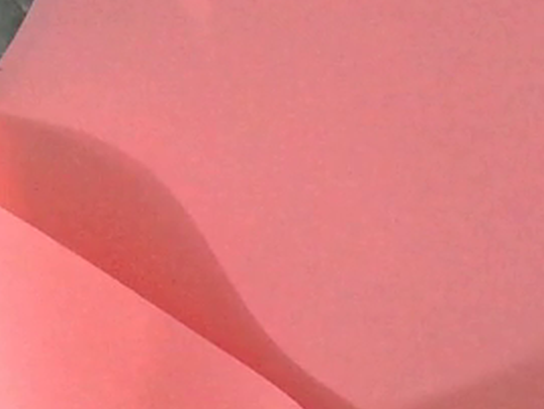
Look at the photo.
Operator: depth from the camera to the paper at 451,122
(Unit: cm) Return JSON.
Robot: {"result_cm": 9.7}
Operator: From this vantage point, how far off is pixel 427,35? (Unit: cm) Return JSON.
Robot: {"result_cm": 10.1}
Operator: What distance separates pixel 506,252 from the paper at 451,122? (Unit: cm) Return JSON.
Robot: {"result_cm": 1.7}
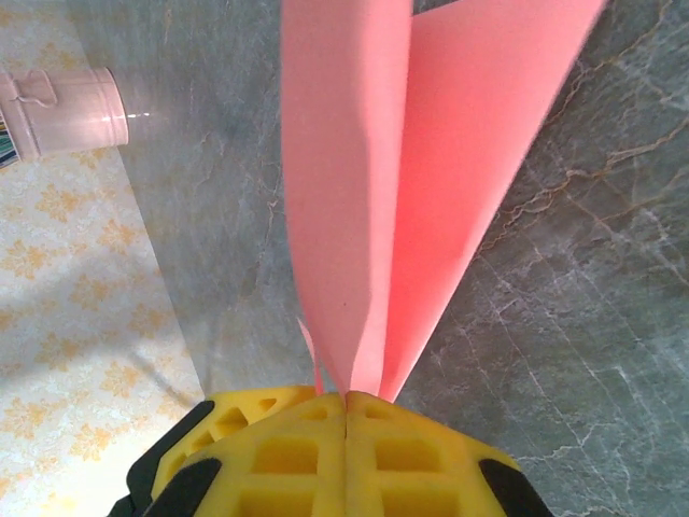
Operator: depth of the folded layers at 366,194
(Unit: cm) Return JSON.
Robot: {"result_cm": 11.1}
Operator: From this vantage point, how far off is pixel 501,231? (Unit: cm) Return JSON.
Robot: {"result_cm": 12.2}
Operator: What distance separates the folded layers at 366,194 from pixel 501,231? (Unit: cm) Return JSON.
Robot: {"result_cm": 4.2}
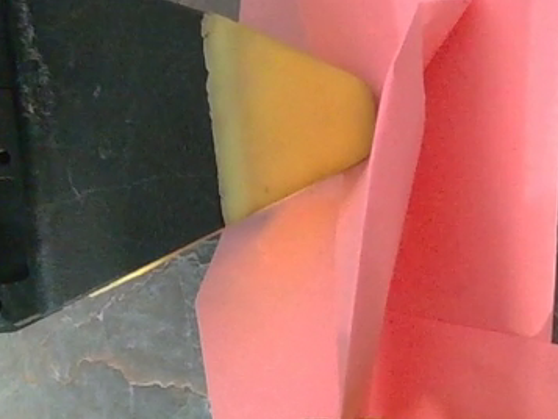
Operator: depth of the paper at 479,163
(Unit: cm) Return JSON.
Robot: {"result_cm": 10.6}
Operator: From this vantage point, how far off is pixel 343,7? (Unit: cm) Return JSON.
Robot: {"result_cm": 13.8}
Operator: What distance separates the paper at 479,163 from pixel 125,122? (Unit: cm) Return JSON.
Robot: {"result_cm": 6.1}
